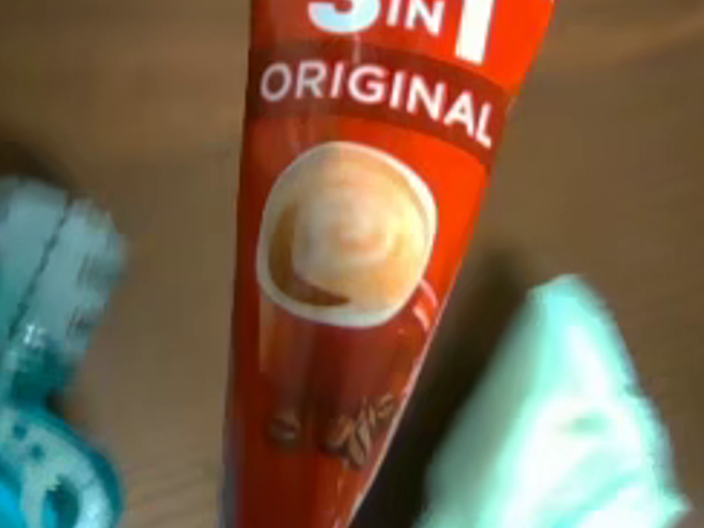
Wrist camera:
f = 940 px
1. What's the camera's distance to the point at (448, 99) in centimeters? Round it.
~8 centimeters
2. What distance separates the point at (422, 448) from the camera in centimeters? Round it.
~26 centimeters
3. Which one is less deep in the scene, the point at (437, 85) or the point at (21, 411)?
The point at (437, 85)
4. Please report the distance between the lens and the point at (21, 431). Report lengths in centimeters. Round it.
~18 centimeters
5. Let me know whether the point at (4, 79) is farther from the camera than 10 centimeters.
Yes
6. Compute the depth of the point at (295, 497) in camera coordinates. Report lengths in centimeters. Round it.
~7 centimeters
